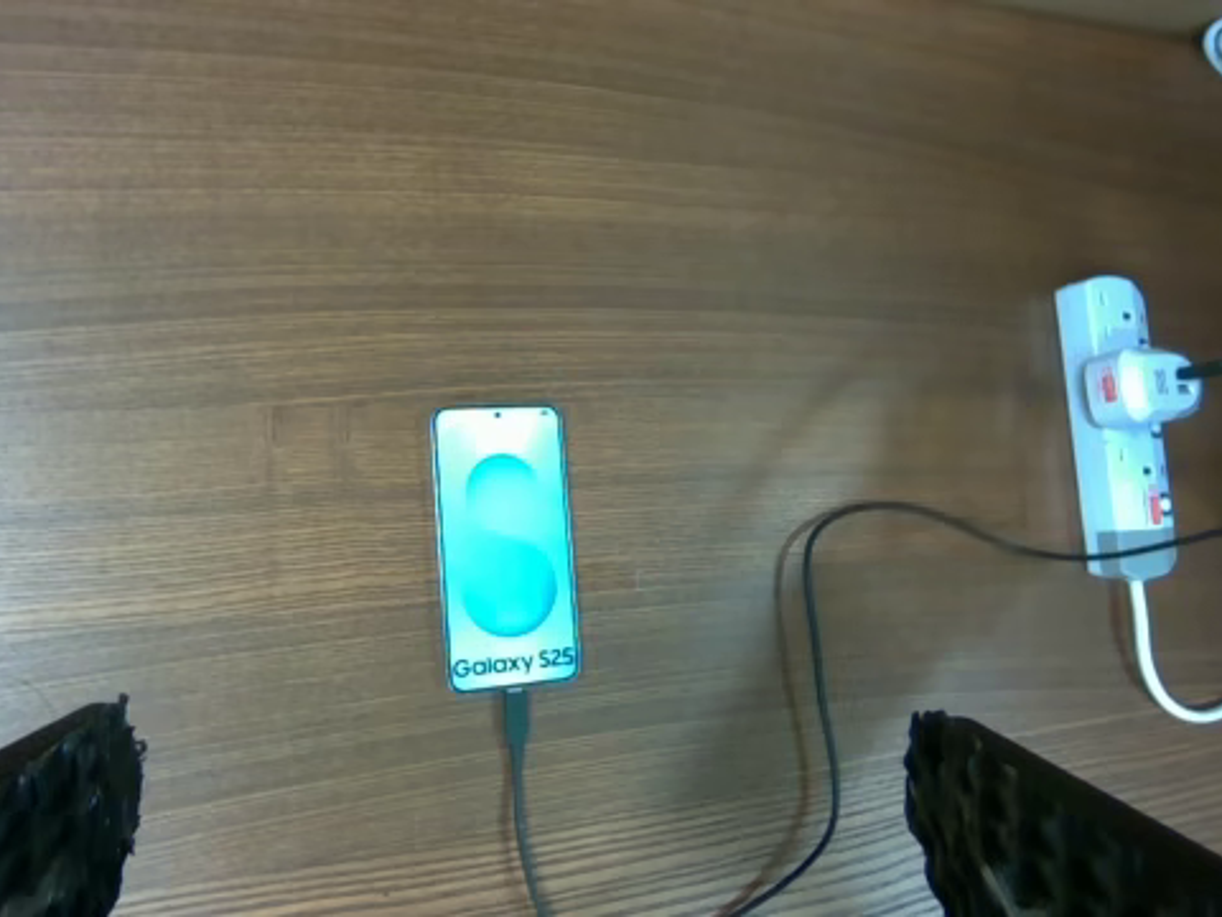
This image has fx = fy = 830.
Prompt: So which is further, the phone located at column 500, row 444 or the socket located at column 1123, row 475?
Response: The socket.

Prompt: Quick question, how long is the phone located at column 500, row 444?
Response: 14.5 cm.

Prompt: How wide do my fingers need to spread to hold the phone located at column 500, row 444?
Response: 7.2 cm.

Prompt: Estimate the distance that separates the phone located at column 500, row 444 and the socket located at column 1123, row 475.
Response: 42.7 cm.

